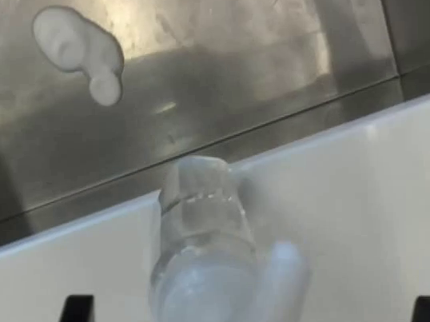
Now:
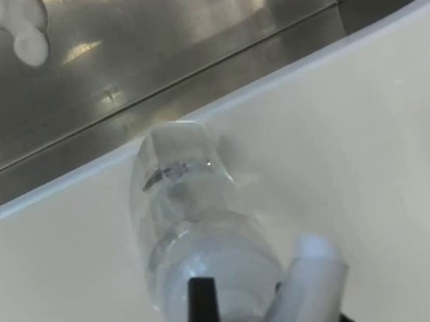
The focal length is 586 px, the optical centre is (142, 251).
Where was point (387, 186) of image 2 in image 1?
out of view
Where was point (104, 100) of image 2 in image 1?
[166, 144]
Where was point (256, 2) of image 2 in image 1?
[320, 69]
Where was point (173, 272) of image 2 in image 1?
moved
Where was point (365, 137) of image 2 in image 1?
[415, 198]
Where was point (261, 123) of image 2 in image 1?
[315, 174]
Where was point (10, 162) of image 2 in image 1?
[72, 192]
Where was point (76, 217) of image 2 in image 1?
[129, 243]
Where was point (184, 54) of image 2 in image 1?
[246, 109]
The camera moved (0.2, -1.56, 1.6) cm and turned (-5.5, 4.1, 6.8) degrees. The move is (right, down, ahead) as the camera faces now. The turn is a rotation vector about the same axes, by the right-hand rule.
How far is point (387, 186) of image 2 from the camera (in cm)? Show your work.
In image 1: out of view, so can't triangulate
Depth ≈ 31.6 cm
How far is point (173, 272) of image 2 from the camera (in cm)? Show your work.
In image 1: it moved, so can't triangulate
Depth ≈ 17.8 cm
